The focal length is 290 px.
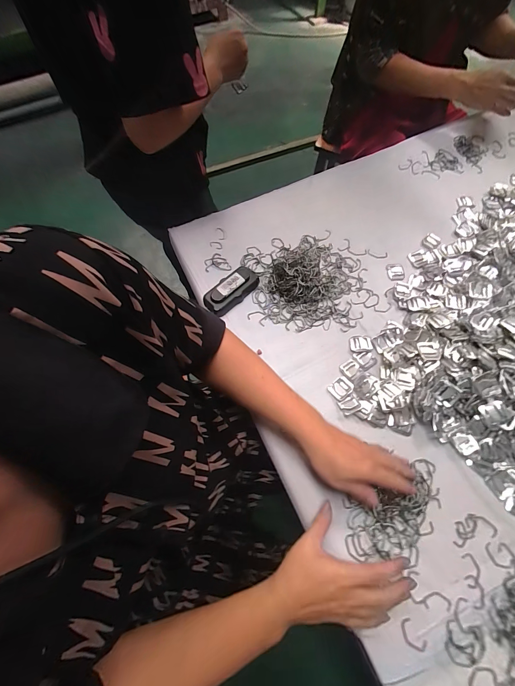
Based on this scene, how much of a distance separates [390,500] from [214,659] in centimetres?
26.3

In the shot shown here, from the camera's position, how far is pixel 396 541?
39.6cm

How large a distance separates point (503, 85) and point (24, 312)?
971 mm

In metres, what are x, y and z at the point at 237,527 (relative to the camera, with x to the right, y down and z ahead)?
(-0.035, 0.328, 0.539)

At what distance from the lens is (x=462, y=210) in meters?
0.612

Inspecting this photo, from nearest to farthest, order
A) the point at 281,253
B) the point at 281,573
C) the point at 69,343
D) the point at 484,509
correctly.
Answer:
the point at 69,343
the point at 281,573
the point at 484,509
the point at 281,253

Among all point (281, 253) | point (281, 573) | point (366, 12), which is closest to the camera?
point (281, 573)

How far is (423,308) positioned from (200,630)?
0.546 m

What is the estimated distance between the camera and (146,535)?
0.279 metres

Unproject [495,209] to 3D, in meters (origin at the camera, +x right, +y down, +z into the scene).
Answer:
(0.520, -0.292, 0.614)

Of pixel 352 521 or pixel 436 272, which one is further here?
pixel 436 272

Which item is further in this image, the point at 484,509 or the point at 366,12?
the point at 366,12

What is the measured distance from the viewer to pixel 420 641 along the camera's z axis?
0.360 meters

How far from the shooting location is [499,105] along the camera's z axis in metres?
0.648

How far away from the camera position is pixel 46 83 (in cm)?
180.5

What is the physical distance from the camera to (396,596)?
0.339 meters

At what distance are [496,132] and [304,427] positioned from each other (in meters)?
0.919

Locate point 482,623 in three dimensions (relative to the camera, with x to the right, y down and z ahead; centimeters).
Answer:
(27.3, 33.8, 36.3)

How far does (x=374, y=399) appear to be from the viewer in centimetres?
45.6

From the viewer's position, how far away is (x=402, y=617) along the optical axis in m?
0.370

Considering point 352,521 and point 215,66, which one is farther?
point 215,66

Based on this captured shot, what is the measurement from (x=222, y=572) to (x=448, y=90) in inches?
45.36

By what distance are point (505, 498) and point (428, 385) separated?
175 mm
